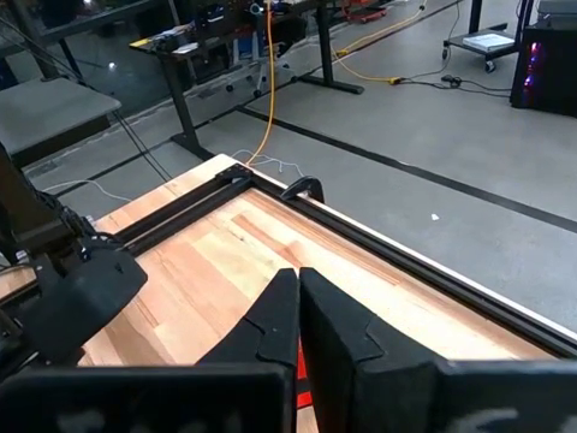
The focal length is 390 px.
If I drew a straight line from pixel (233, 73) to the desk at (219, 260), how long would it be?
~4.03 metres
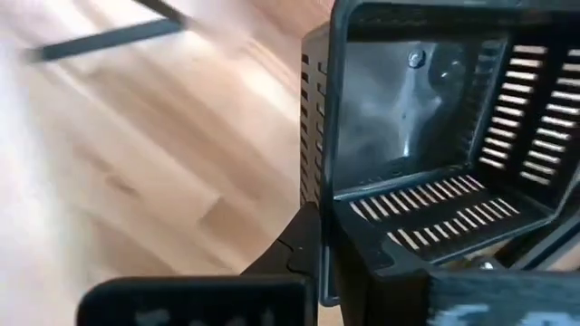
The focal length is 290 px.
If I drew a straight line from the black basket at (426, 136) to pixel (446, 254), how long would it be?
~0.07 metres
